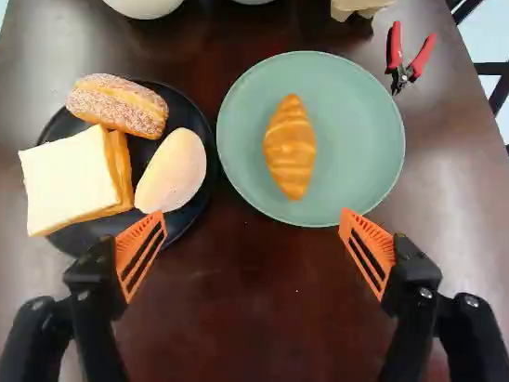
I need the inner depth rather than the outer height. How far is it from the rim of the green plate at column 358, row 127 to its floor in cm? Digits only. 1.2
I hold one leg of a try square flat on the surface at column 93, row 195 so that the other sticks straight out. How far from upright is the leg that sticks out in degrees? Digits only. 1
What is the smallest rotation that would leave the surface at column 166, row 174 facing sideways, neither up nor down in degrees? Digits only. 76
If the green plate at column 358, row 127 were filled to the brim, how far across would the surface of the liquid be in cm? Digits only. 24.3
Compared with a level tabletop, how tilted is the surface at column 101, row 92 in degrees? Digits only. 9
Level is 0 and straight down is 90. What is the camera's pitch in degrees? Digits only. 82
